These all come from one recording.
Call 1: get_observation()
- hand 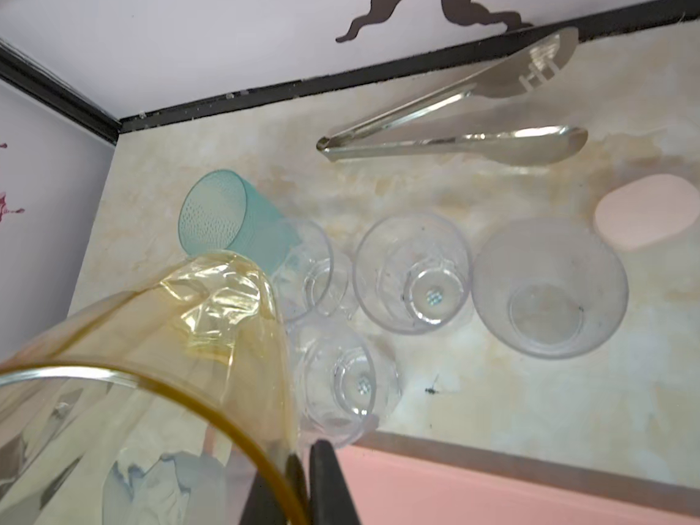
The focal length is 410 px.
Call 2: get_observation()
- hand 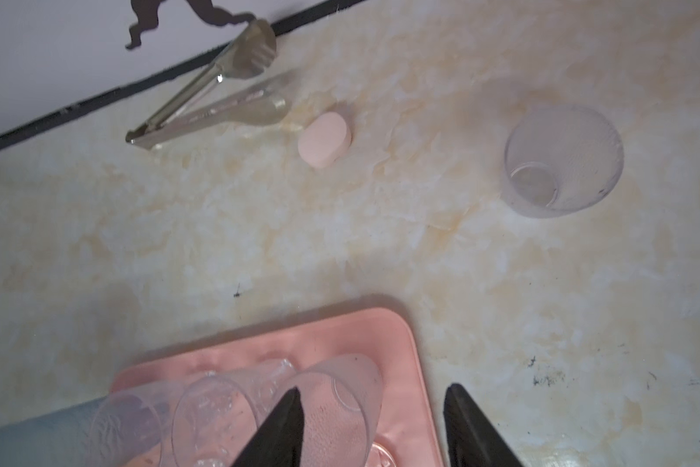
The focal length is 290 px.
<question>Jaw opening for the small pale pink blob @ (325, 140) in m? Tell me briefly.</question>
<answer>Around 0.059 meters across.</answer>
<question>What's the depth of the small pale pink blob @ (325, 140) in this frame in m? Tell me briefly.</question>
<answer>Around 0.309 meters.</answer>
